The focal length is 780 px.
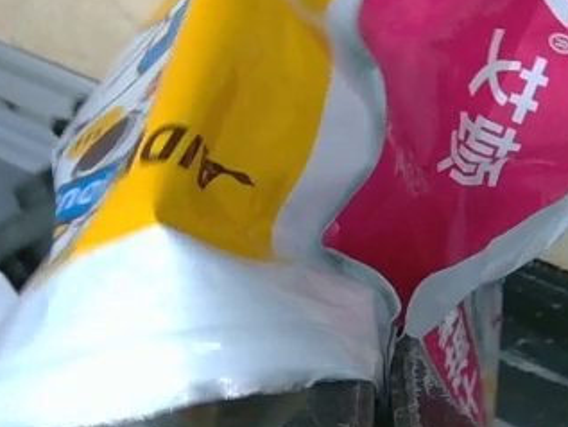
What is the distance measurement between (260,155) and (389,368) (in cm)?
4.3

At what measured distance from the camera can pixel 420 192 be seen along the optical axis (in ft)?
0.54

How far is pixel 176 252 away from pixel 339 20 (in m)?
0.07

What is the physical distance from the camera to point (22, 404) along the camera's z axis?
0.12 meters

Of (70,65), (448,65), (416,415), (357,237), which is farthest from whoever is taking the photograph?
(70,65)

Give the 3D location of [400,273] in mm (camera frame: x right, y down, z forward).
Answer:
(24, 12, 155)

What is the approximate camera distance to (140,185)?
0.13 metres

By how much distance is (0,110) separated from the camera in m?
0.60

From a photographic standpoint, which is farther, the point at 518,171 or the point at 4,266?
the point at 4,266

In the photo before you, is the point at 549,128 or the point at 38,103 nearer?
the point at 549,128

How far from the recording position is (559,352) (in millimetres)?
424

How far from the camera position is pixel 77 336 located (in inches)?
4.60

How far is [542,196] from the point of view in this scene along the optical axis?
0.18 metres

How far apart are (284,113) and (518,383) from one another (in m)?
0.35

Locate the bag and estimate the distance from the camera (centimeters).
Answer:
(409, 88), 16.6 centimeters

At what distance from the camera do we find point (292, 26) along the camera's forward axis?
0.15 metres

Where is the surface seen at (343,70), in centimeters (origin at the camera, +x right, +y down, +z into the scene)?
(1.2, -2.8, 15.8)

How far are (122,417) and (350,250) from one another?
0.06m
